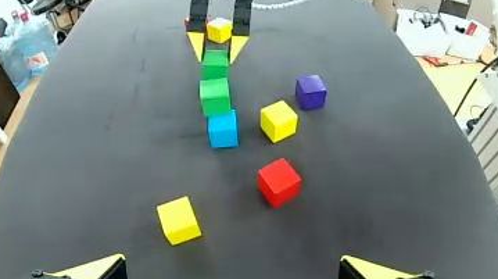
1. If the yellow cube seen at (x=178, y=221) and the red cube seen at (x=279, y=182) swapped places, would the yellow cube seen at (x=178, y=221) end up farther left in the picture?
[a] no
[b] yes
[a] no
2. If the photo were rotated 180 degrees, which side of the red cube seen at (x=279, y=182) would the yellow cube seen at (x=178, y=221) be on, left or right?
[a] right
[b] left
[a] right
